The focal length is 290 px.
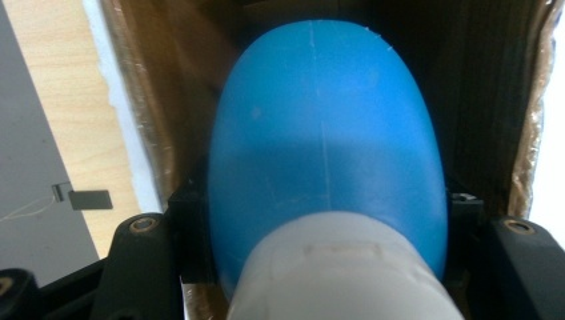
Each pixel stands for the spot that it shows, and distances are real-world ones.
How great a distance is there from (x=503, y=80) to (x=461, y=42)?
26 mm

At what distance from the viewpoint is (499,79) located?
0.08m

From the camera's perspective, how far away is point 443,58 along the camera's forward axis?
0.11 metres

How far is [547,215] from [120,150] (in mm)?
381

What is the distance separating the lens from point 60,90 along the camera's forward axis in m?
0.26

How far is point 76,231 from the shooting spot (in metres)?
1.08

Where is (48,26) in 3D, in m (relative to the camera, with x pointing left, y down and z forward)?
(0.200, -0.115, 0.245)

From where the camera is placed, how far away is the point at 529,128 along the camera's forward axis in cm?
7.0

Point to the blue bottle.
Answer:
(327,134)

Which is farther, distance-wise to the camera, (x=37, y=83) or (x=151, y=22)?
(x=37, y=83)

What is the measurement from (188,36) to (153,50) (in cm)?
3.1

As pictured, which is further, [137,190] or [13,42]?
[13,42]

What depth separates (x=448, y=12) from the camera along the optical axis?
10.3 centimetres

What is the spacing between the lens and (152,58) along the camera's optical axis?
78 millimetres

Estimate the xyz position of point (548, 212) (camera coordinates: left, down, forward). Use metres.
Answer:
(-0.222, 0.044, 0.240)

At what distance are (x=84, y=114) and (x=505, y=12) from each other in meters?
0.31

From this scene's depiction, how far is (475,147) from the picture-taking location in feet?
0.26

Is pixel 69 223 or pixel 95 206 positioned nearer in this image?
pixel 95 206
